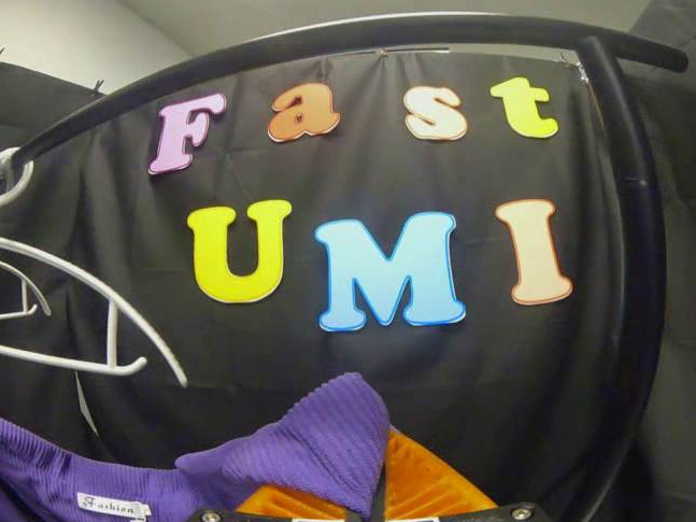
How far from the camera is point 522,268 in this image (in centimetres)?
88.1

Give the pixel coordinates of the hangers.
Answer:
(17,302)

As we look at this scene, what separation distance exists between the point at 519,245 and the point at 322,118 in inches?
31.15

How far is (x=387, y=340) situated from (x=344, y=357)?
0.13 m

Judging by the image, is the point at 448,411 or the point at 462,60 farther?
the point at 462,60

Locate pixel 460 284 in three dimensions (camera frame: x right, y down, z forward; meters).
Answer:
(0.306, 0.072, 0.897)

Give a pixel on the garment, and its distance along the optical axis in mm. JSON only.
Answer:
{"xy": [310, 449], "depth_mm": 104}

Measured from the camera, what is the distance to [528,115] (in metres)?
0.98

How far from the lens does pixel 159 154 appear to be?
3.723 feet

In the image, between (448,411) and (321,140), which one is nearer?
(448,411)

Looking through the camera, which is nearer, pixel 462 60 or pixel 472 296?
pixel 472 296

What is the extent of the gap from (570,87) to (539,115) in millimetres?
233

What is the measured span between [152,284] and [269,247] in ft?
1.37

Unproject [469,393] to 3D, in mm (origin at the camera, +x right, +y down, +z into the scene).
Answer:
(322, 402, 820)

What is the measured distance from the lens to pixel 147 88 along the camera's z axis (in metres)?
0.14

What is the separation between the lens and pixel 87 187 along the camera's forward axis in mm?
1060

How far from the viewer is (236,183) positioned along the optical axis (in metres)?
1.08

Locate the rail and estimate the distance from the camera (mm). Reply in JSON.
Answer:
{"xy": [341, 44], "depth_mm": 125}

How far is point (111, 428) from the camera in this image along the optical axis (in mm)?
830

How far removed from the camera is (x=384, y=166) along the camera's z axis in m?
1.03
